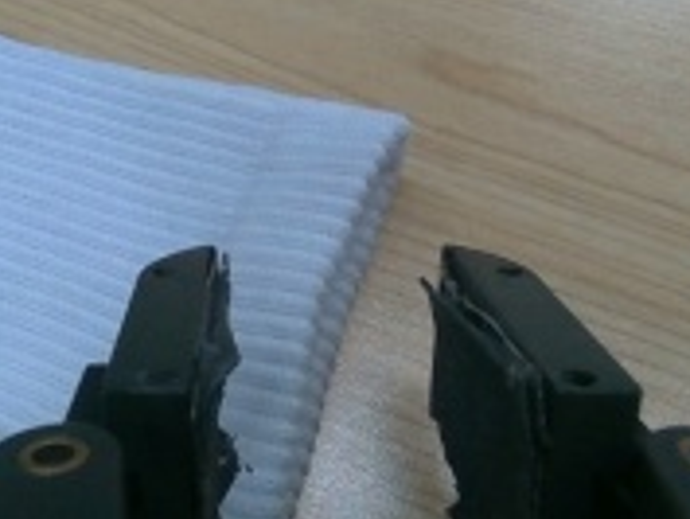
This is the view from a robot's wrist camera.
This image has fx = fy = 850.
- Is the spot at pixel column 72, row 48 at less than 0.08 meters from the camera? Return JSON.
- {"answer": false}
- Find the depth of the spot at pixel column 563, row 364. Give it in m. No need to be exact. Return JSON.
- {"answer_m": 0.08}
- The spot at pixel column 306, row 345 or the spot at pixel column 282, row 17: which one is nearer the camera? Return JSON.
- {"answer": "spot at pixel column 306, row 345"}
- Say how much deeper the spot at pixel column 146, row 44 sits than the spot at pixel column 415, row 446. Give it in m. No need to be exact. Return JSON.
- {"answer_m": 0.03}
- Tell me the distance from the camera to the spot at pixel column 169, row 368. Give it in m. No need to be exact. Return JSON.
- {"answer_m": 0.07}
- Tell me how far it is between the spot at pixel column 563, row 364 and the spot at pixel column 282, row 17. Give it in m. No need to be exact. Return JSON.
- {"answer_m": 0.11}
